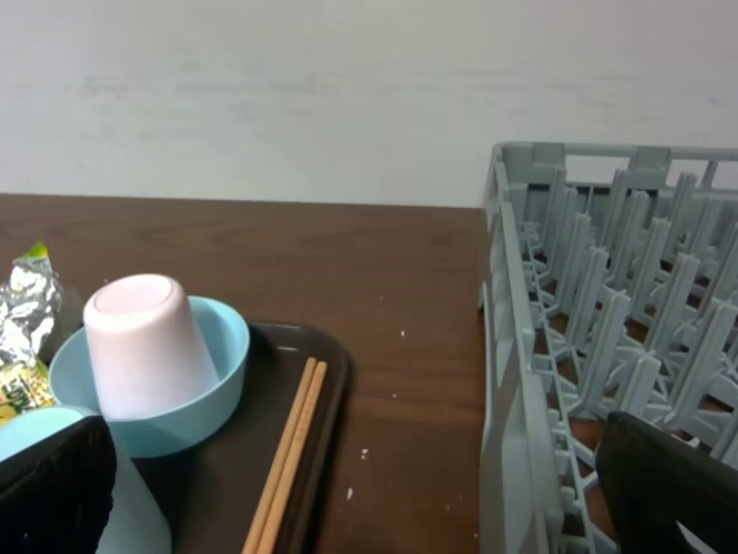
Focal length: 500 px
Prompt: What distance separates the point at (712,393) from the point at (123,136)? (Unit: cm) Use a full sentence.
Response: The segment joining the point at (712,393) and the point at (123,136) has a length of 65.1 centimetres.

Prompt: What distance is the point at (246,163) from the camera at? (Unit: cm) Use a full sentence.
Response: Along the camera's viewing axis, the point at (246,163) is 61.1 centimetres out.

Prompt: Estimate the distance from the camera to the point at (712,393). (Unit: cm) Use a full sentence.
Response: The camera sees the point at (712,393) at a depth of 32.5 centimetres.

